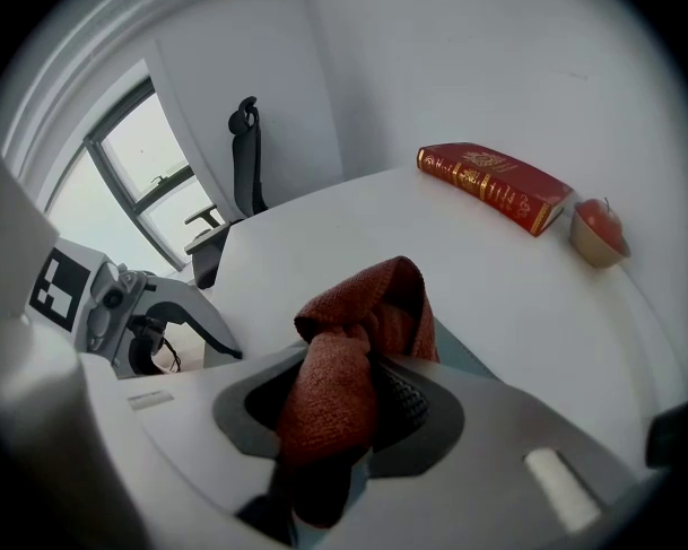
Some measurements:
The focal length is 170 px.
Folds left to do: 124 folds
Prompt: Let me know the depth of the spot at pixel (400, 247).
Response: 196 millimeters

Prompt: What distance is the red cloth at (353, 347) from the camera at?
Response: 90 millimeters

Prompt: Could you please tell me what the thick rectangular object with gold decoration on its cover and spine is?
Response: A hardcover book

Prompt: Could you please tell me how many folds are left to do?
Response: There are 124 folds left to do.

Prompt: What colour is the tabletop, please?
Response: White

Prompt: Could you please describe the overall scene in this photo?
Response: A gripper holds a piece of fabric above a white table in a room with pale walls. A thick hardcover book and a small bowl with a round fruit in it rest toward the far side of the table. A dark office chair stands near a window on the left.

